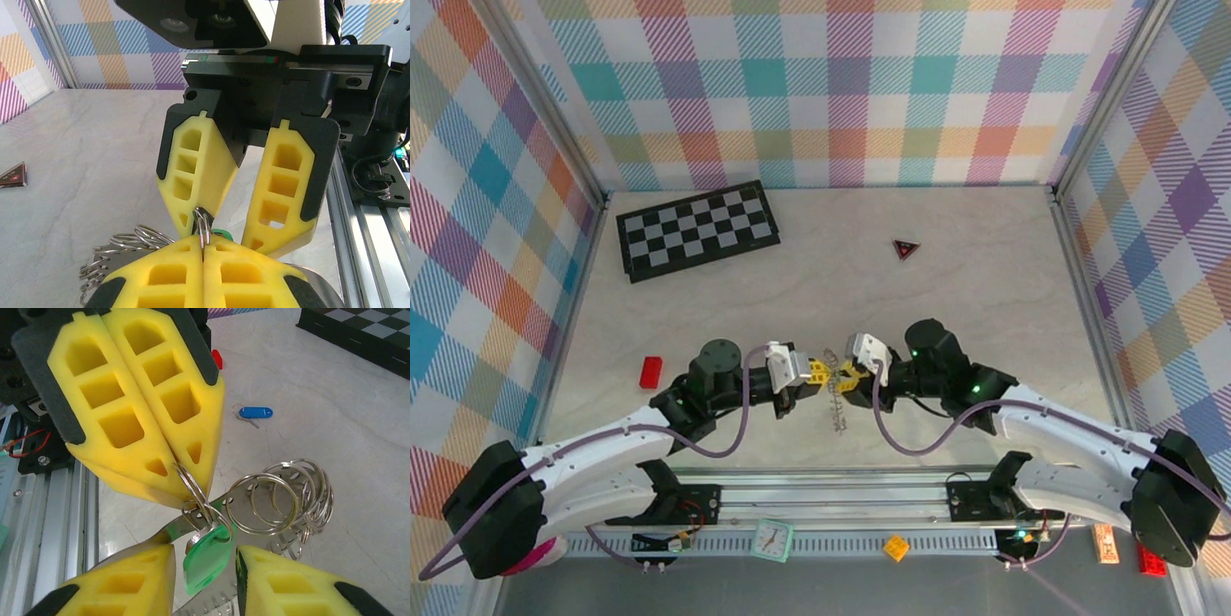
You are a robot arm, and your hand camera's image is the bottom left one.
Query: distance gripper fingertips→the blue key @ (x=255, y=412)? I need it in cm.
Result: 30.5
